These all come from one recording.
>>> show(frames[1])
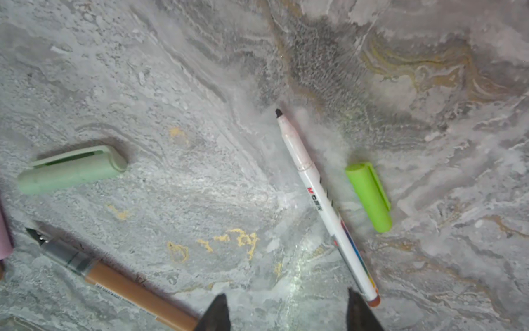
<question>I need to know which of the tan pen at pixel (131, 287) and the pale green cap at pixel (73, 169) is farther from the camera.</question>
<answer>It's the tan pen.</answer>
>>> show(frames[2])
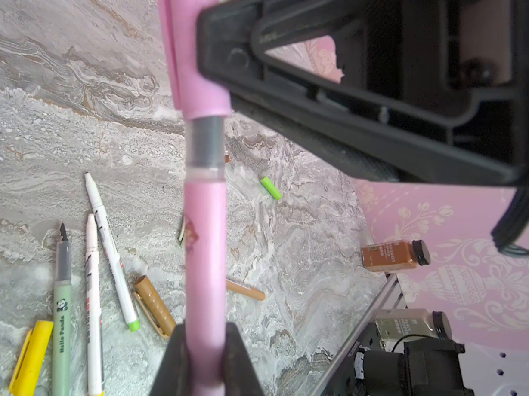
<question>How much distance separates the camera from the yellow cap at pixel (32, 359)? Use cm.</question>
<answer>16.9 centimeters from the camera.</answer>
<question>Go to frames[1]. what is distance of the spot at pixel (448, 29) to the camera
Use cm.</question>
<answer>Depth: 12.2 centimeters.</answer>
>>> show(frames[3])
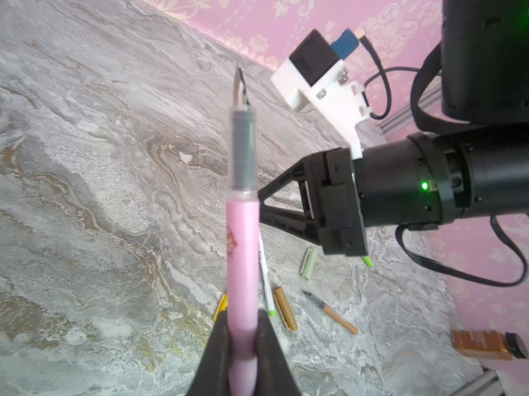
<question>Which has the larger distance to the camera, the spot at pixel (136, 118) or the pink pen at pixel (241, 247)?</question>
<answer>The spot at pixel (136, 118) sits farther back.</answer>
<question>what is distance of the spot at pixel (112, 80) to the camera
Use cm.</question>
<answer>About 31.3 centimeters.</answer>
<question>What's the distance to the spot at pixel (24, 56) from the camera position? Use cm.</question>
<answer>25.5 centimeters, roughly.</answer>
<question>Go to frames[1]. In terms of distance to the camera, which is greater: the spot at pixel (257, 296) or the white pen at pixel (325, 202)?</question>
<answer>That would be the spot at pixel (257, 296).</answer>
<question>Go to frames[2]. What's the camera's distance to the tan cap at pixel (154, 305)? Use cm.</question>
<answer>Depth: 24.6 centimeters.</answer>
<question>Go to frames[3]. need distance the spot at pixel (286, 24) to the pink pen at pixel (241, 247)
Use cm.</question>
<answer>Approximately 61.0 centimeters.</answer>
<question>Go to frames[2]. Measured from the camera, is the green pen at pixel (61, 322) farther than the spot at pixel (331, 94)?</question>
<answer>yes</answer>
